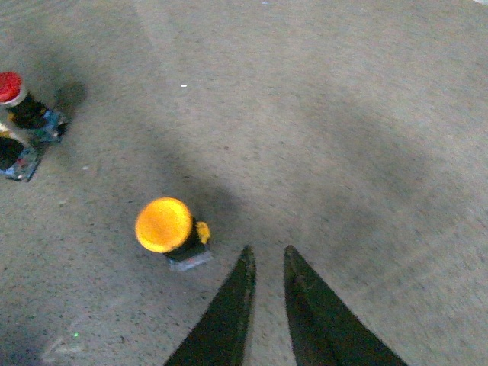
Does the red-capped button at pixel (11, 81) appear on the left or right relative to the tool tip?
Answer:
left
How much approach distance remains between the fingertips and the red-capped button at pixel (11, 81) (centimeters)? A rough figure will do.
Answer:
24 centimeters
